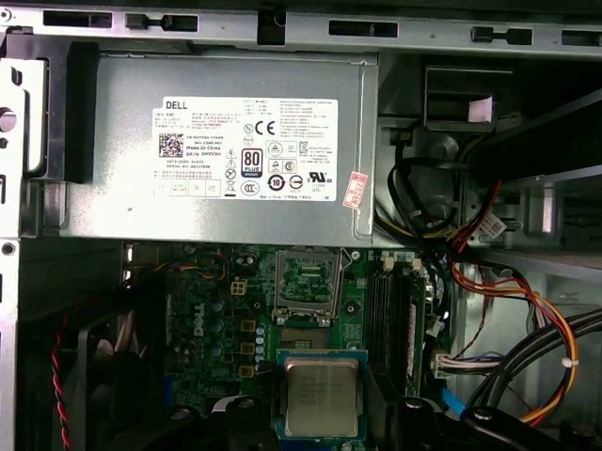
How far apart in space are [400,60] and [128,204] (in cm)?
13.2

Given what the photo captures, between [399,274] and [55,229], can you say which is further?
[399,274]

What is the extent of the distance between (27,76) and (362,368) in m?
0.174

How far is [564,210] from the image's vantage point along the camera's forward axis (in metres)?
0.302

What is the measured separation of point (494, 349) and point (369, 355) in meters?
0.112

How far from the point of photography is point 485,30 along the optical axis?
145 mm

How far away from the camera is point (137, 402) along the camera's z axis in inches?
8.22

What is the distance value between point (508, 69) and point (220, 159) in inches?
4.98

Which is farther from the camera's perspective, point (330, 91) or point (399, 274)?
point (399, 274)

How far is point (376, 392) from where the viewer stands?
0.126m

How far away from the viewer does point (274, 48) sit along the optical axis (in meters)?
0.148

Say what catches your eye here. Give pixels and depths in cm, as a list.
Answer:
- white label (221,142): 15.5 cm
- socket (305,281): 29.9 cm
- cpu (323,394): 15.0 cm

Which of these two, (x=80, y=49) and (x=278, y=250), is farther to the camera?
(x=278, y=250)

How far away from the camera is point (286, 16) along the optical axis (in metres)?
0.144

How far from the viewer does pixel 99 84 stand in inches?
6.07

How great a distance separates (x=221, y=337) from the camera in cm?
30.0

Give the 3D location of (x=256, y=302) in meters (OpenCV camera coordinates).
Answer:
(-0.036, 0.058, 0.299)

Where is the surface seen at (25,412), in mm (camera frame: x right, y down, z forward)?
(-113, 75, 151)
